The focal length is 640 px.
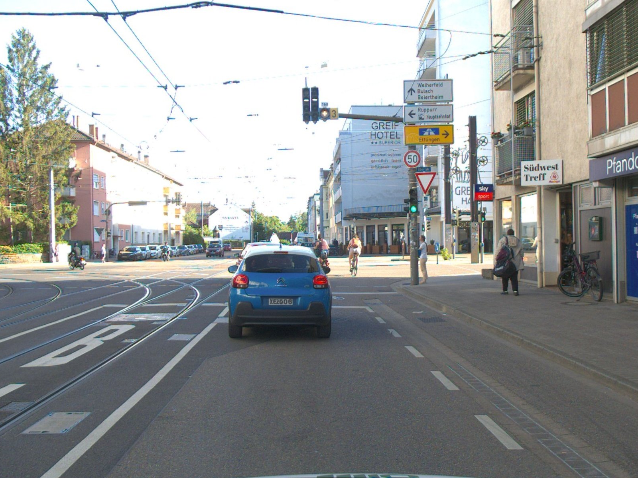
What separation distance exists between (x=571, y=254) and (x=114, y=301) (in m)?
11.6

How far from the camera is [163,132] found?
163ft

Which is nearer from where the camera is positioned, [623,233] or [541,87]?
[623,233]

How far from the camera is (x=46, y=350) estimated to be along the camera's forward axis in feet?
31.4

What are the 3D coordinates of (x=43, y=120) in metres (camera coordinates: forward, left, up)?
(58.21, 24.70, 10.09)

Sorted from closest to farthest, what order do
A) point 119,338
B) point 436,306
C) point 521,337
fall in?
1. point 521,337
2. point 119,338
3. point 436,306

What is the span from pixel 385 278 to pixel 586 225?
12.0 m

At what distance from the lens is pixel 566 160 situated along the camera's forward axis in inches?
624

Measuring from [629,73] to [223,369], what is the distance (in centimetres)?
898

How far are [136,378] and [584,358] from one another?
5332 mm

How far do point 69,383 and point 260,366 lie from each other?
2.21 m

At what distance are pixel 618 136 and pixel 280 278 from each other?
277 inches

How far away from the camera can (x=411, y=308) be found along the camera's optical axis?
15.1 m

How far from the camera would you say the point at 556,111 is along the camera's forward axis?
16.5m

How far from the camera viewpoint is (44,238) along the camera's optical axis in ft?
225

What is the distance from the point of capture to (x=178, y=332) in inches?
444

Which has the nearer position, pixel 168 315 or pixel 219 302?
pixel 168 315

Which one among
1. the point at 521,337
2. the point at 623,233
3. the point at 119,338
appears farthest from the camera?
the point at 623,233

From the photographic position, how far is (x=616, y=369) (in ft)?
23.0

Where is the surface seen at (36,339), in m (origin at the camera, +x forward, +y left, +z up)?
(10.67, 4.62, -1.57)

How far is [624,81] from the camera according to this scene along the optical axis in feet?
39.0

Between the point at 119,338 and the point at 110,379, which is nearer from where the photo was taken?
the point at 110,379

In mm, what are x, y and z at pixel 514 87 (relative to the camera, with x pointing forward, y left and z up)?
(17764, -5433, 4022)
